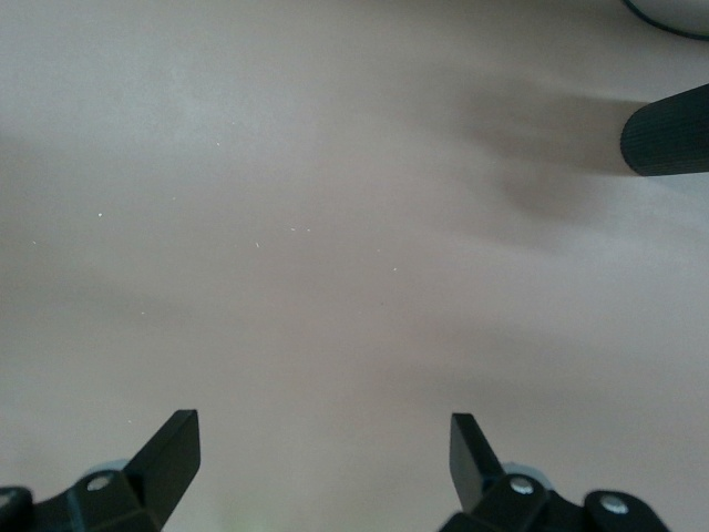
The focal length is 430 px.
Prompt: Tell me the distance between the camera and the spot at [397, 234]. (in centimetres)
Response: 58.7 cm.

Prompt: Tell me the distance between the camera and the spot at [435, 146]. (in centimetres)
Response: 56.7 cm.

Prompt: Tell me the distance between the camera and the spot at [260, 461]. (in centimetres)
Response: 64.7 cm.

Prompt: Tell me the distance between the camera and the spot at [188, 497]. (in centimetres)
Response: 65.8 cm.

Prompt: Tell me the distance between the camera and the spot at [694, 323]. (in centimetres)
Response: 61.0 cm.

